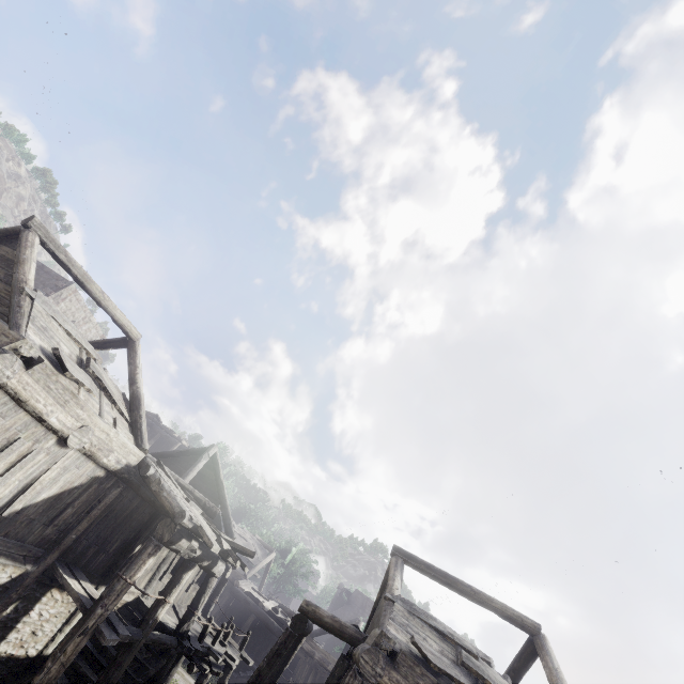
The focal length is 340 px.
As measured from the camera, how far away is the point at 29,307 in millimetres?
7828

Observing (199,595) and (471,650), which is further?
(199,595)

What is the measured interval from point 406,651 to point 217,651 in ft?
31.1

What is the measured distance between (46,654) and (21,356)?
8394 mm

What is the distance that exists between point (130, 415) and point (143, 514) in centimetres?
318

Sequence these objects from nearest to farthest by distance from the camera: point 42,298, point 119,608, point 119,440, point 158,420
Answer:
point 42,298, point 119,440, point 119,608, point 158,420

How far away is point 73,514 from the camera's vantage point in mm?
8781

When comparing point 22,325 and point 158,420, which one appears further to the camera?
point 158,420

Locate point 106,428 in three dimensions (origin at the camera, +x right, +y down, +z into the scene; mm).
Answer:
(-6121, 2235, 8883)

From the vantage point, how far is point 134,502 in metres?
10.4

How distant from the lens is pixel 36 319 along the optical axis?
7.82m

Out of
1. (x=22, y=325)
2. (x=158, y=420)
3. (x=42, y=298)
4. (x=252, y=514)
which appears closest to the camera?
(x=22, y=325)

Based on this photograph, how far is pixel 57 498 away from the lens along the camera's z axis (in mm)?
8281

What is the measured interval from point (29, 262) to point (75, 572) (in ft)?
26.6

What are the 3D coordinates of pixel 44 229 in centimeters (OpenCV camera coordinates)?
(-875, -331, 1005)

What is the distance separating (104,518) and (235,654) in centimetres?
1075

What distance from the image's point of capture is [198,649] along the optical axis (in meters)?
11.3

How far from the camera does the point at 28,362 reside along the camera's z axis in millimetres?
7105

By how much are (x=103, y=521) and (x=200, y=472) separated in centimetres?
997

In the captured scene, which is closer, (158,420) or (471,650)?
(471,650)

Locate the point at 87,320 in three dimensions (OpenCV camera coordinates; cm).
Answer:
(-1987, -171, 2666)

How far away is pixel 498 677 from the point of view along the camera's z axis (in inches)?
328

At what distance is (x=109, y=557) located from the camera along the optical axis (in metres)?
10.2
